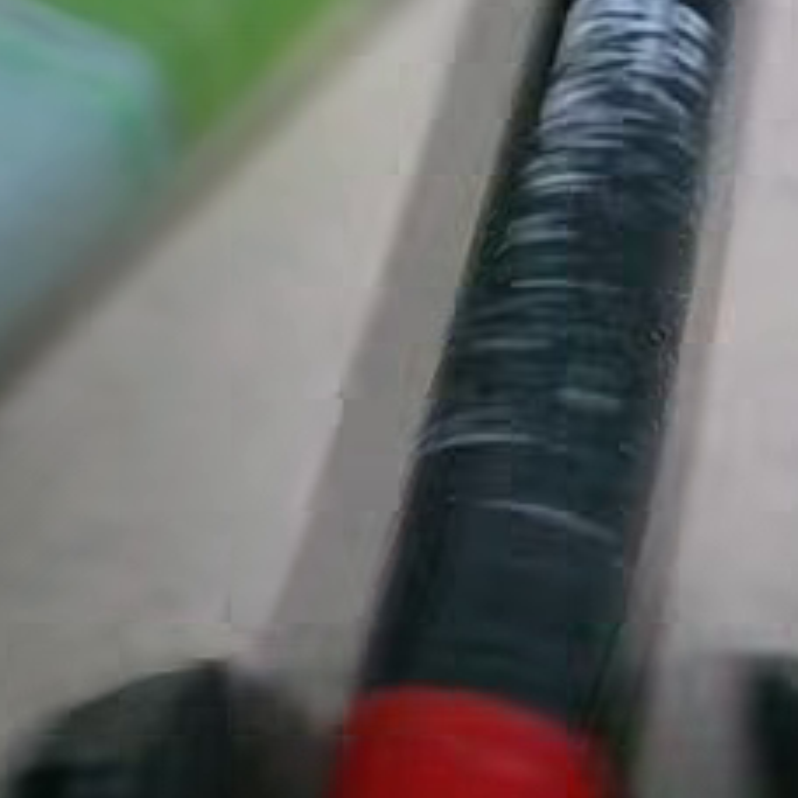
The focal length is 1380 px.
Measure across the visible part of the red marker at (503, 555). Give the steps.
Actual span ≈ 1.7 cm
Endpoints: (395, 534), (632, 581)
Span in pixels = sqrt((632 - 395)^2 + (581 - 534)^2) = 242 px
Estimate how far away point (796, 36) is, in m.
0.139
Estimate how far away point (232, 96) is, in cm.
13.4
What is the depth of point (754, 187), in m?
0.127
